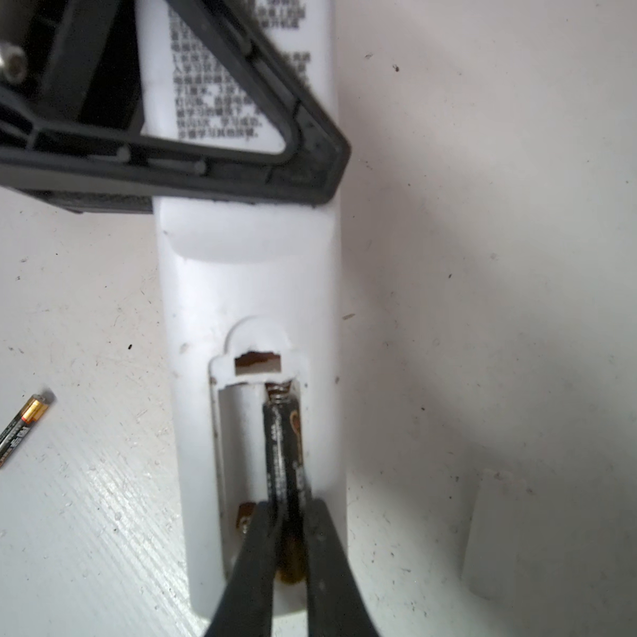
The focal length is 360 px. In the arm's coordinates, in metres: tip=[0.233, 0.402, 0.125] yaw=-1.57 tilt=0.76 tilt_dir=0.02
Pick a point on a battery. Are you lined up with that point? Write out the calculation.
Battery: at (282, 441)
Going straight down, the gripper lands at: (291, 470)
Error right in the picture ~ -0.001 m
Error up in the picture ~ 0.018 m
Picture right, in the arm's axes = (cos(yaw), sin(yaw)) = (cos(-1.57), sin(-1.57)) = (0.001, -1.000)
Picture up, in the arm's axes = (-sin(yaw), cos(yaw)) = (1.000, 0.001)
Move = error right * picture right + error up * picture up = -0.001 * (0.001, -1.000) + 0.018 * (1.000, 0.001) = (0.018, 0.001) m
Goal = tip + move = (0.233, 0.402) + (0.018, 0.001) = (0.251, 0.403) m
Distance to move = sqrt(0.018**2 + 0.001**2) = 0.018 m
Lined up (within 0.02 m)? 0.018 < 0.02, so yes
